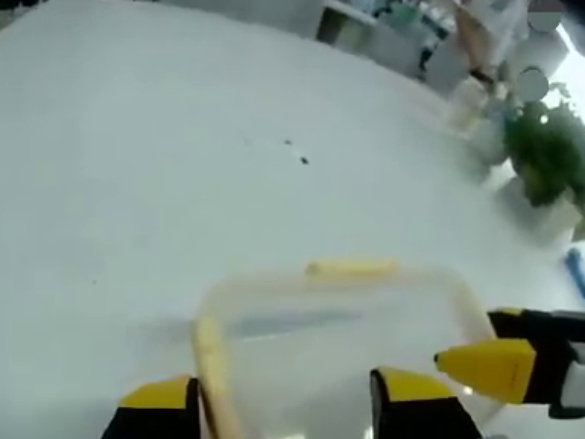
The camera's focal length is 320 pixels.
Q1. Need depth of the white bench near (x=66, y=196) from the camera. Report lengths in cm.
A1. ~20.4 centimetres

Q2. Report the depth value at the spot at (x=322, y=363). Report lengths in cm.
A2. ~19.3 centimetres

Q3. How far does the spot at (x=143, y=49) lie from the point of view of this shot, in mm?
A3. ~418 millimetres

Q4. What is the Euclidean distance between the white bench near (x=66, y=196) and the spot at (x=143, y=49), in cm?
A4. ~33.5 centimetres

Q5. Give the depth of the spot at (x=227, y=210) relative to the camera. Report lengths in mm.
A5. ~263 millimetres

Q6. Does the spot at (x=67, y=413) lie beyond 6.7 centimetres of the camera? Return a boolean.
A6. True

